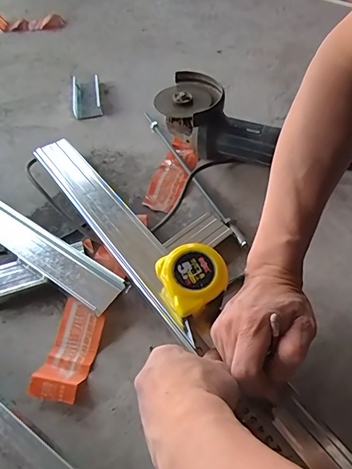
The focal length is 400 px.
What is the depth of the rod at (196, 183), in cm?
61.2
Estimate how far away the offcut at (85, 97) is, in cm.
75.7
